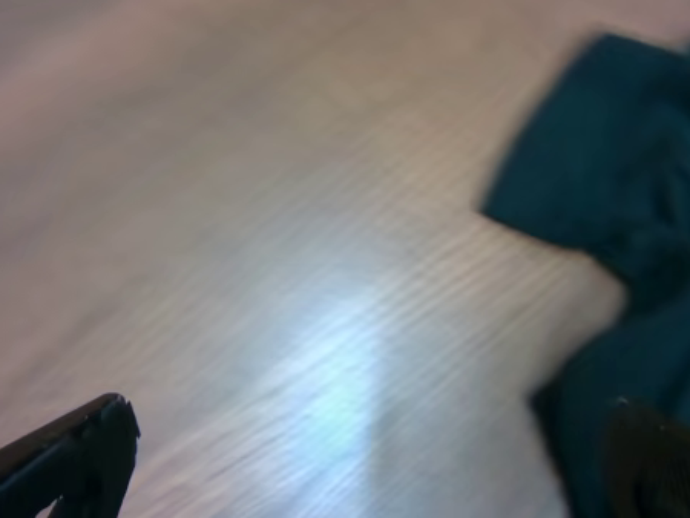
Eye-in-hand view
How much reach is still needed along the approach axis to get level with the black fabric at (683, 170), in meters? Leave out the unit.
0.274
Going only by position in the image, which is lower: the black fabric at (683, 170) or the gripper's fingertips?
the gripper's fingertips
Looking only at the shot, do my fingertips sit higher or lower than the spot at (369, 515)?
higher
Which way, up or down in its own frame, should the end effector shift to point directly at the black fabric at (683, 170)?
down
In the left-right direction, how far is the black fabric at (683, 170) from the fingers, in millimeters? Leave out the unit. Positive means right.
226
